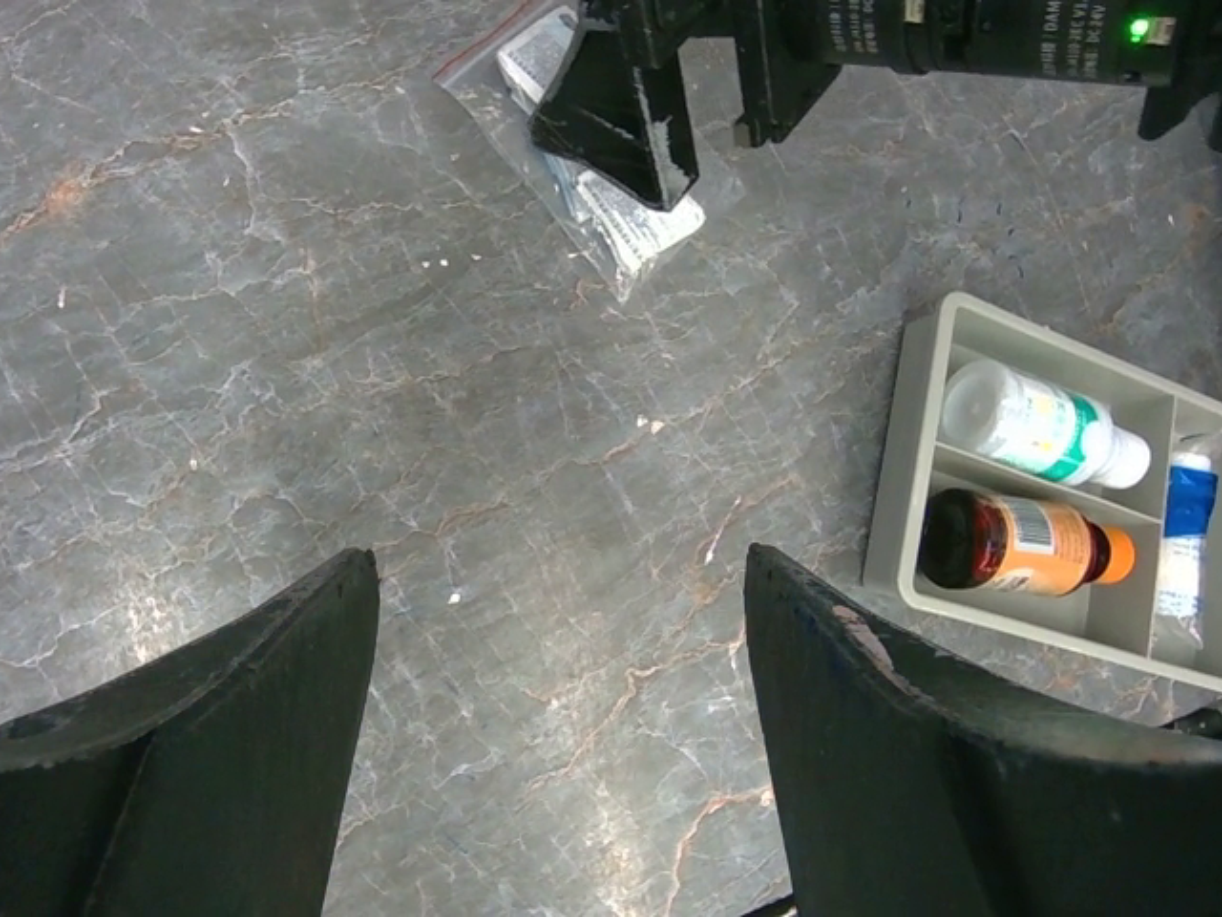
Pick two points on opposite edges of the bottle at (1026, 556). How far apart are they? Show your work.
Actual span ≈ 4.0 cm
Endpoints: (1025, 591), (1030, 502)
Apparent span = sqrt((1030 - 1025)^2 + (591 - 502)^2) = 89 px
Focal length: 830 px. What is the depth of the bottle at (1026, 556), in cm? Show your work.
Depth = focal length * actual span / apparent span = 830 * 4.0 / 89 = 37.3 cm
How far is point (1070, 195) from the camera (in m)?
0.445
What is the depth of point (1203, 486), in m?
0.411
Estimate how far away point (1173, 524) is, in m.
0.407
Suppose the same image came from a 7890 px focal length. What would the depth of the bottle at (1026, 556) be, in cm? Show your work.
Depth = focal length * actual span / apparent span = 7890 * 4.0 / 89 = 354.6 cm
